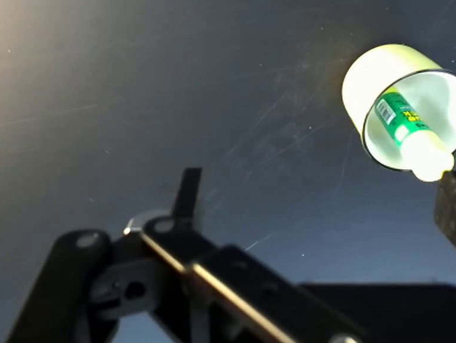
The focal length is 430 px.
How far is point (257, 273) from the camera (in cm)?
8.9
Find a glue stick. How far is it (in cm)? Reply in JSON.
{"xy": [425, 153], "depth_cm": 33.3}
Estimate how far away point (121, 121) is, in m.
0.44
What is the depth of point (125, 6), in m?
0.38
